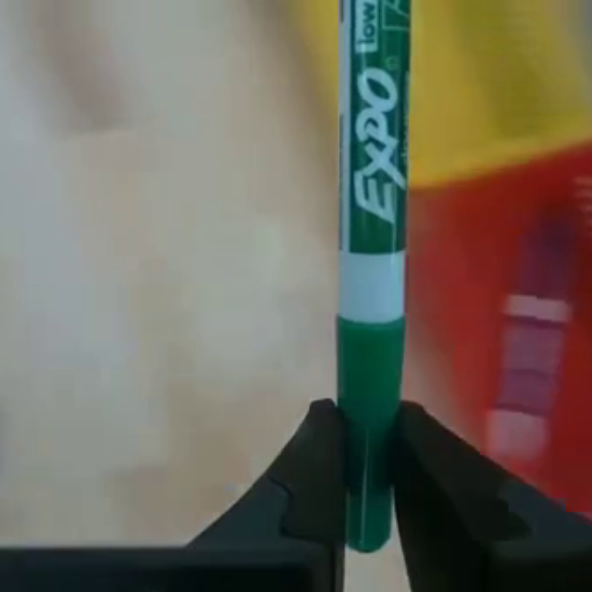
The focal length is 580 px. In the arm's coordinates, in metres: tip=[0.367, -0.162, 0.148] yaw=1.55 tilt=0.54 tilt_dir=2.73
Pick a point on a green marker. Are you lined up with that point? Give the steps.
Green marker: pixel (377, 274)
Where the gripper would land: (255, 409)
Error right in the image ≈ -0.004 m
Error up in the image ≈ 0.023 m
Image right, in the arm's axes = (cos(yaw), sin(yaw)) = (cos(1.55), sin(1.55)) = (0.021, 1.000)
Image up, in the arm's axes = (-sin(yaw), cos(yaw)) = (-1.000, 0.021)
Move = error right × image right + error up × image up = -0.004 × (0.021, 1.000) + 0.023 × (-1.000, 0.021) = (-0.023, -0.004) m
New position = tip + move = (0.367, -0.162) + (-0.023, -0.004) = (0.344, -0.166) m
Distance to move = √((-0.023)² + (-0.004)²) = 0.023 m
Lined up (within 0.02 m)? 0.023 ≥ 0.02, so no
